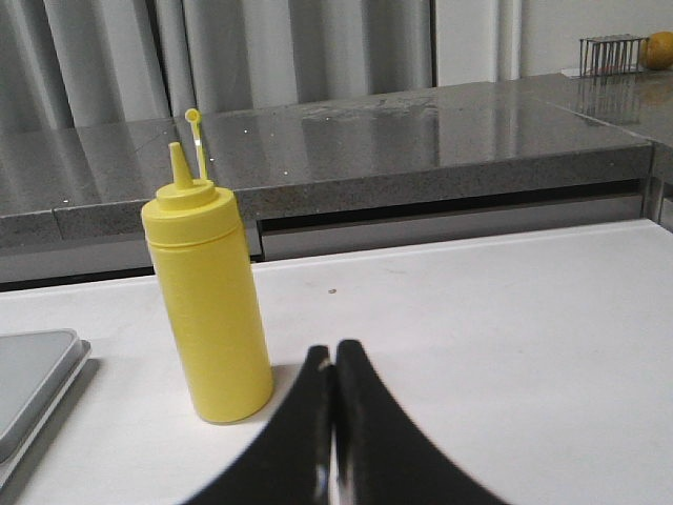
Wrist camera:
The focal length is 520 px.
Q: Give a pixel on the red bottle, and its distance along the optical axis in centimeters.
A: No red bottle in this image.
